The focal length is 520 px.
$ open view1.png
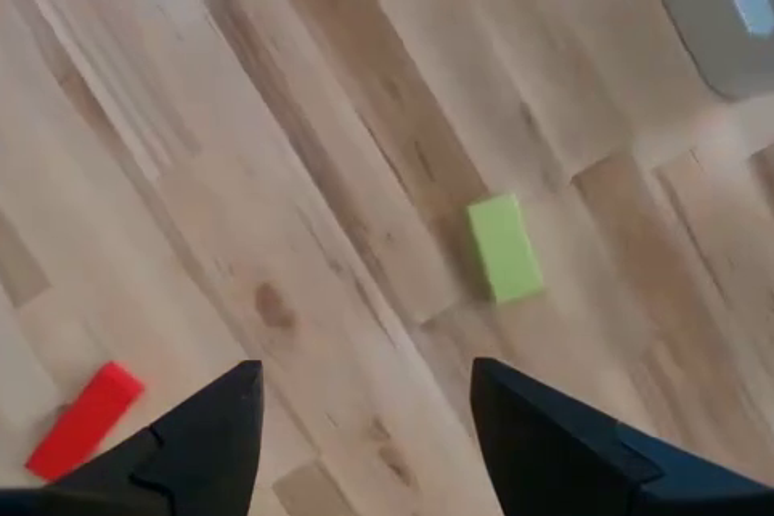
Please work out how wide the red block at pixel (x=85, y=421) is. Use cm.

3.2 centimeters

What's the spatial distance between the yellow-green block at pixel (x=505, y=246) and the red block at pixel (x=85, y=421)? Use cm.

28.5 centimeters

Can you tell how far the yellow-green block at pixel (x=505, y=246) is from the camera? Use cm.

30.7 centimeters

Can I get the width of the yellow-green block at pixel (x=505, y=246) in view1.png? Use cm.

3.1 centimeters

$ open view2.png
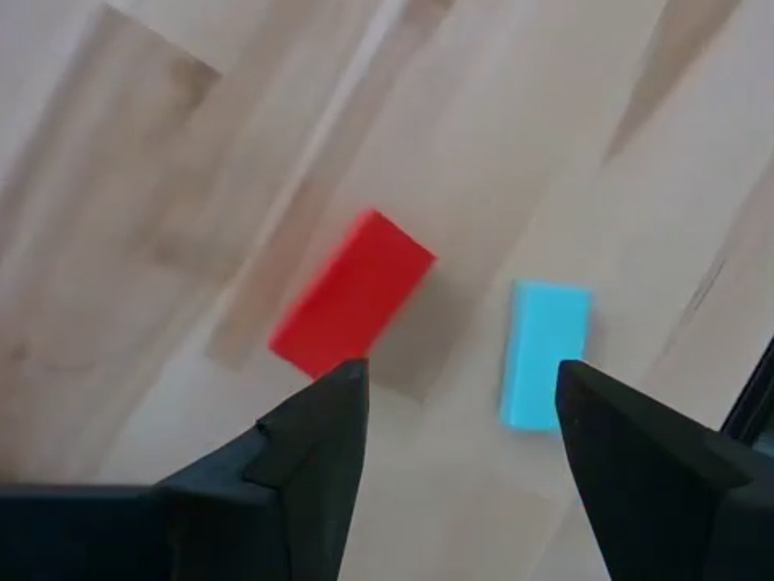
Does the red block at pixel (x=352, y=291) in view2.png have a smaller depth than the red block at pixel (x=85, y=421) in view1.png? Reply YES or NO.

YES

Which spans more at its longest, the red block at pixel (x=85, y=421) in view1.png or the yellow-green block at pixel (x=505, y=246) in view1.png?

The red block

